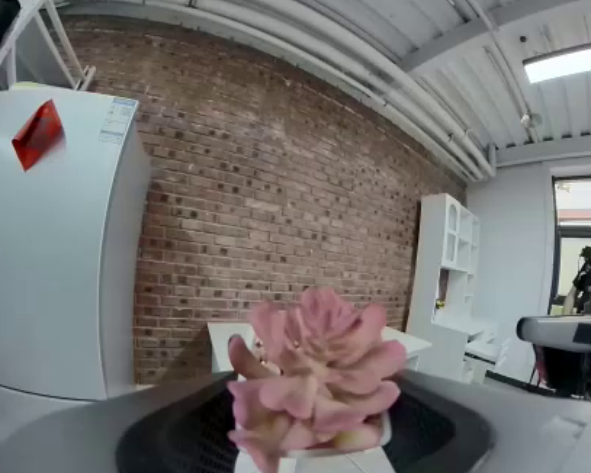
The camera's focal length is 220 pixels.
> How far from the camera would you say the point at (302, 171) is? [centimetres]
Around 144.3 cm.
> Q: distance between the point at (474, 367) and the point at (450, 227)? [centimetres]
I get 134.7 cm.
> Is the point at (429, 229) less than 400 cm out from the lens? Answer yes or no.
yes
